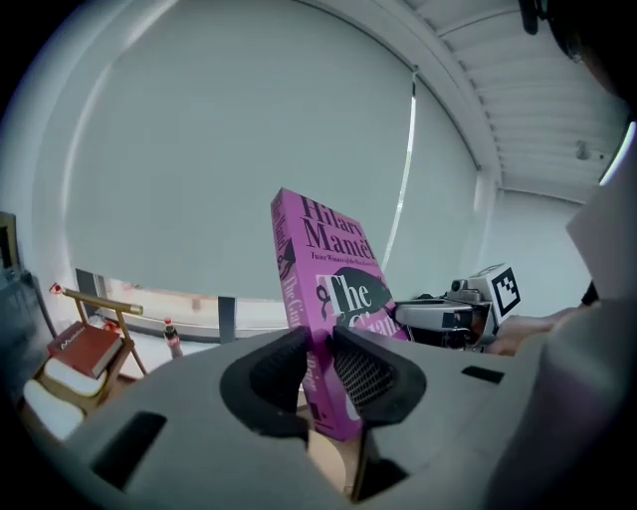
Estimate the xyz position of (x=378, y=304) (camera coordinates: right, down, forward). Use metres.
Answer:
(0.069, 0.057, 0.160)

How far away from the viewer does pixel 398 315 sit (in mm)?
174

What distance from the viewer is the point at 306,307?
0.114 meters

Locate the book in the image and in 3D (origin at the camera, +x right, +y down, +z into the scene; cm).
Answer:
(333,283), at (1.5, 2.7, 13.6)

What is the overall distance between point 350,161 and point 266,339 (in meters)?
0.747

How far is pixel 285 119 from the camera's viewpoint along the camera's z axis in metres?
0.466

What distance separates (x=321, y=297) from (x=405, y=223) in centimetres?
96.0

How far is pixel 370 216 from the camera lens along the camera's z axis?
2.445 feet

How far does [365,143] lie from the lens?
62.8 centimetres

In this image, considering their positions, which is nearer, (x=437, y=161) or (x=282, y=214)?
(x=282, y=214)

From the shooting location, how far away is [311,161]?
1.825ft

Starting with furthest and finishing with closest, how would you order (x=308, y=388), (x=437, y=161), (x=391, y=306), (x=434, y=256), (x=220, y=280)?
(x=434, y=256) > (x=437, y=161) > (x=220, y=280) > (x=391, y=306) > (x=308, y=388)

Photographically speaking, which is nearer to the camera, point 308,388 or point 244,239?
point 308,388

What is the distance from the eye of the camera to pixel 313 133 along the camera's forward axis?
1.722 feet

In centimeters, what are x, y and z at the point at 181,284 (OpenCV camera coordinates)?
(-52.2, 11.5, 45.4)

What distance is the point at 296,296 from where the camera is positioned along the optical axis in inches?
4.77

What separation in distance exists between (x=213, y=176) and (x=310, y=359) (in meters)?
0.601

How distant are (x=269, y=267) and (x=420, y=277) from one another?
119.5 cm
